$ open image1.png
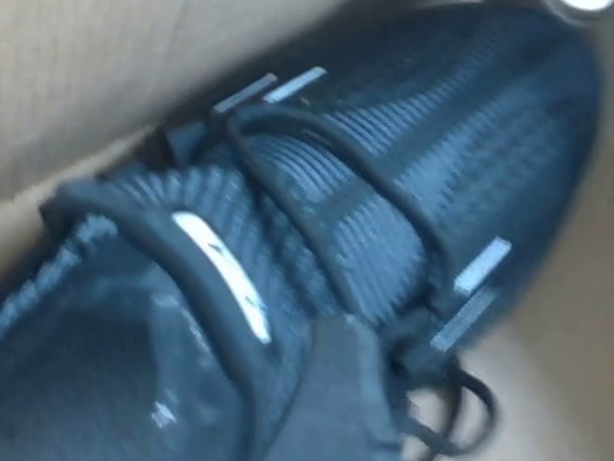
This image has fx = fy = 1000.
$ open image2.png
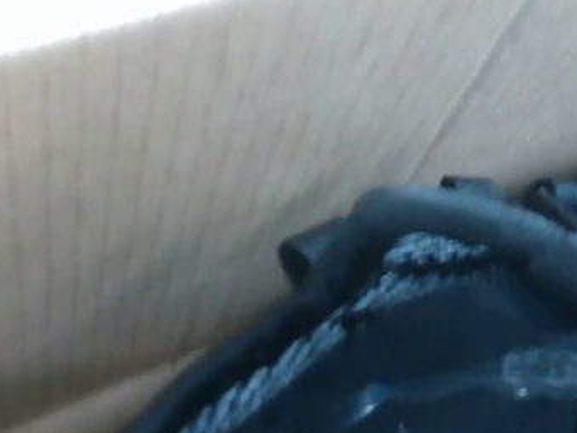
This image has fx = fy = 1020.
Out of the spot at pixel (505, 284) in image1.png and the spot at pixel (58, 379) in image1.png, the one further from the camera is the spot at pixel (505, 284) in image1.png.
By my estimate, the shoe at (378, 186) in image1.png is 236 millimeters from the camera.
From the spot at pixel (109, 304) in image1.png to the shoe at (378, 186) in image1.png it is 74 millimeters.
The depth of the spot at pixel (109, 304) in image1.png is 195 millimeters.
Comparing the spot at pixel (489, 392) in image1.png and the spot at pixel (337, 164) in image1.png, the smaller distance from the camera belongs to the spot at pixel (337, 164) in image1.png.
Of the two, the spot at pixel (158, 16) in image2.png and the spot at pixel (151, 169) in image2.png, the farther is the spot at pixel (151, 169) in image2.png.
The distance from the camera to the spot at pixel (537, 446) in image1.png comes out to 297 millimeters.
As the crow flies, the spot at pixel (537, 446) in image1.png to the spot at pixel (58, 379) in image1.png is 160 millimeters.
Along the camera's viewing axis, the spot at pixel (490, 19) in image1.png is 287 millimeters out.
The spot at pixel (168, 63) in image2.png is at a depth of 114 millimeters.
